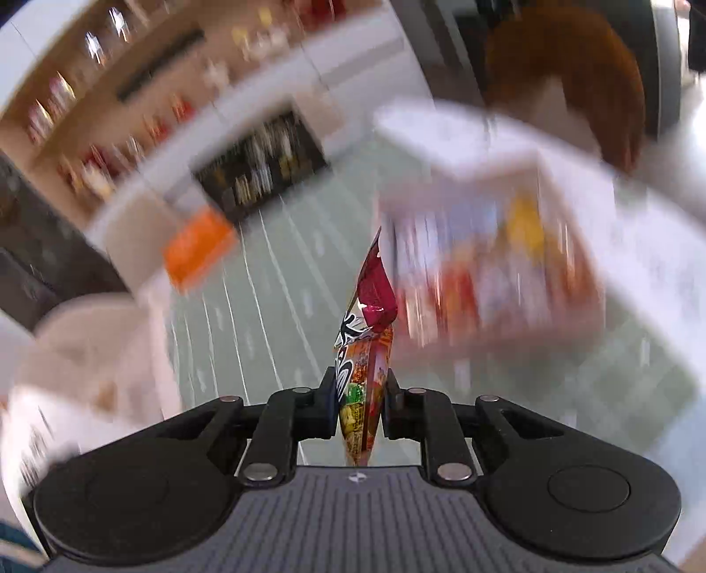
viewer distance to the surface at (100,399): 44.7 cm
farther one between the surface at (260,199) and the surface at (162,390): the surface at (260,199)
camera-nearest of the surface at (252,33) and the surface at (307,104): the surface at (307,104)
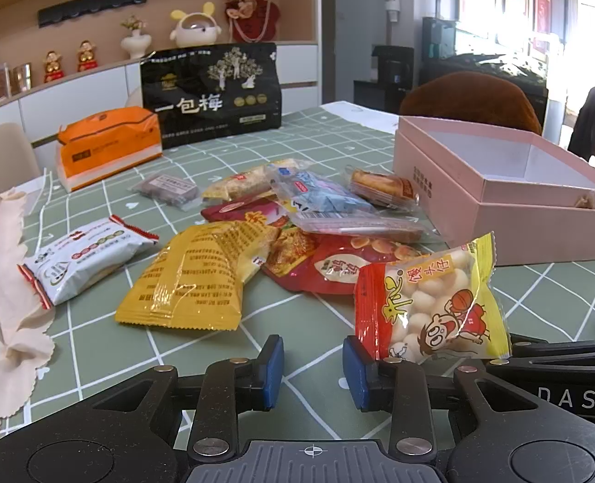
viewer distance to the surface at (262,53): 54.6 cm
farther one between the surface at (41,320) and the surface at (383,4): the surface at (383,4)
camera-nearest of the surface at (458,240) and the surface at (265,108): the surface at (458,240)
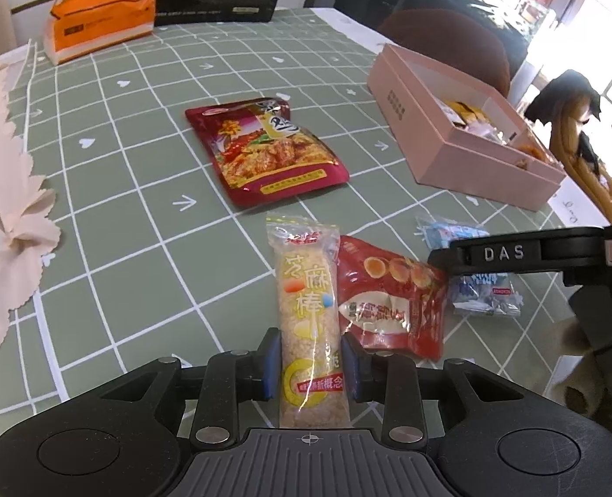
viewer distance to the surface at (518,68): 146.8 cm
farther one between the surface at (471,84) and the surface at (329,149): the surface at (471,84)
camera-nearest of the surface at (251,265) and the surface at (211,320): the surface at (211,320)
